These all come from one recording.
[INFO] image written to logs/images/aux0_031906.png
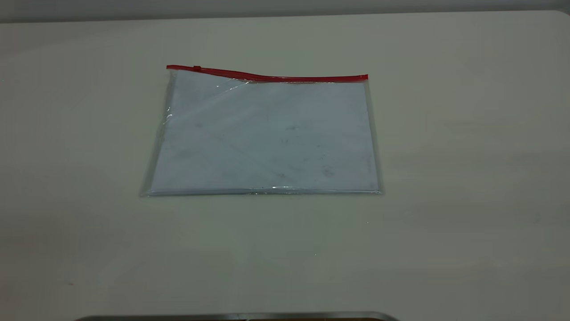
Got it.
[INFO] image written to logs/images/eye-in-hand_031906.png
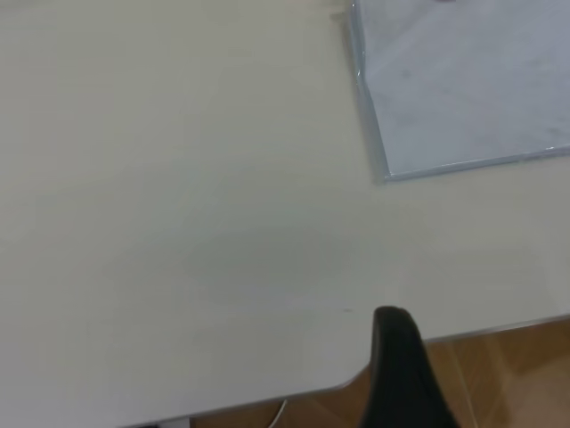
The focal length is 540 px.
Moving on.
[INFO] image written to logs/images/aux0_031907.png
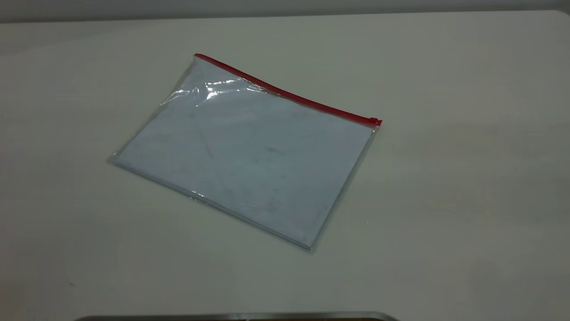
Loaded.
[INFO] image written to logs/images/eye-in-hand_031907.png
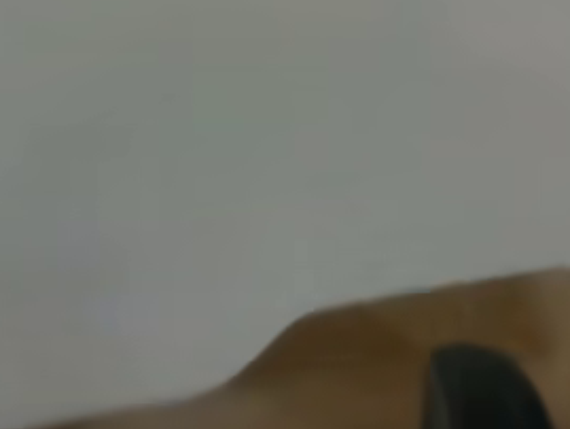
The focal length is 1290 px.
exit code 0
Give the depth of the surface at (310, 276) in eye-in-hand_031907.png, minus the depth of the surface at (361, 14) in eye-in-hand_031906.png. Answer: -9.4 cm.
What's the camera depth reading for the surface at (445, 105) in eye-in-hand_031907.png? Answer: 52.7 cm.
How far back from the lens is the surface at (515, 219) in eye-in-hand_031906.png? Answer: 51.6 cm.
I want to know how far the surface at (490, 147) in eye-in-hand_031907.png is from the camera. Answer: 52.8 cm.
